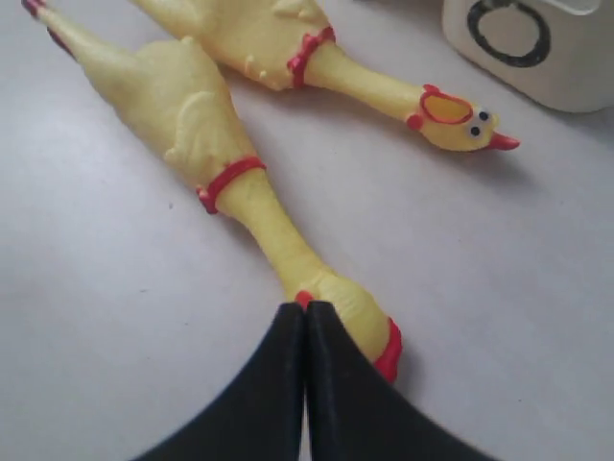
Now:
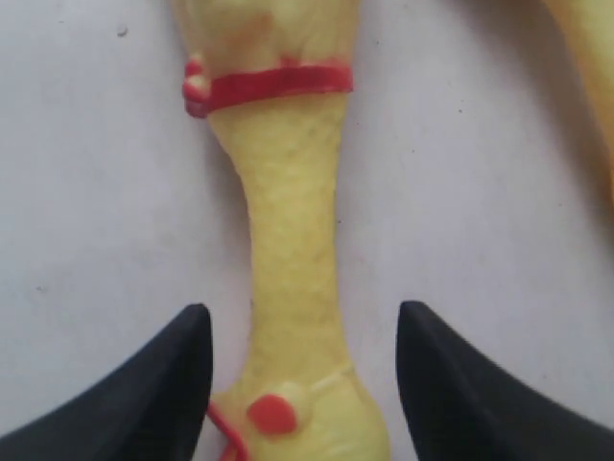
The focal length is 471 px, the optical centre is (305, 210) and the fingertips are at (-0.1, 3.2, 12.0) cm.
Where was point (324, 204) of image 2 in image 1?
[275, 209]
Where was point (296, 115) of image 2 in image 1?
[242, 182]
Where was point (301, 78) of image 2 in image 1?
[235, 168]
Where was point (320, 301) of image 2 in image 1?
[296, 247]
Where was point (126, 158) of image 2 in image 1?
[196, 252]
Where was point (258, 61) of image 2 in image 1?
[216, 172]
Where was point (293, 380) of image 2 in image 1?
[303, 282]
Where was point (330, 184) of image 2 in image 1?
[274, 201]
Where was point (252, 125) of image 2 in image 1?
[229, 195]
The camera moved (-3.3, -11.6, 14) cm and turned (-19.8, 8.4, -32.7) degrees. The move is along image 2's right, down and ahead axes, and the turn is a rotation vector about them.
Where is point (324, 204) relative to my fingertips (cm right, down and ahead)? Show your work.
In image 1: (275, 209)
Lens distortion: small
Without the rotation = (275, 209) rotated by (19.8, -8.4, 32.7) degrees = (257, 8)
Disparity in y = 8 - 204 = -196 px
Pixels from centre = 8 - 210 = -202 px
Depth = (focal length * move down - pixels from centre * move ahead) / disparity = (471 * (-11.6) - (-202) * 14) / (-196) = (-5463.6 - (-2828)) / (-196) = -2635.6 / (-196) = 13.4 cm
Right of the camera = (x - centre x) * depth / focal length = (324 - 305) * 13.4 / 471 = 0.5 cm
Down from the camera = (y - centre y) * depth / focal length = (204 - 210) * 13.4 / 471 = -0.2 cm
Offset = (right, down, depth) - fingertips = (0.5, -0.2, 13.4) - (-0.1, 3.2, 12.0) = (0.6, -3.4, 1.4) cm
Is that point where the fingertips would close? no
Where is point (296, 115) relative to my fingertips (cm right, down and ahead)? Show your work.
In image 1: (242, 182)
Lens distortion: small
Without the rotation = (242, 182) rotated by (19.8, -8.4, 32.7) degrees = (242, -42)
Disparity in y = -42 - 115 = -157 px
Pixels from centre = -42 - 210 = -252 px
Depth = (focal length * move down - pixels from centre * move ahead) / disparity = (471 * (-11.6) - (-252) * 14) / (-157) = (-5463.6 - (-3528)) / (-157) = -1935.6 / (-157) = 12.3 cm
Right of the camera = (x - centre x) * depth / focal length = (296 - 305) * 12.3 / 471 = -0.2 cm
Down from the camera = (y - centre y) * depth / focal length = (115 - 210) * 12.3 / 471 = -2.5 cm
Offset = (right, down, depth) - fingertips = (-0.2, -2.5, 12.3) - (-0.1, 3.2, 12.0) = (-0.1, -5.7, 0.3) cm
Is that point where the fingertips would close? no
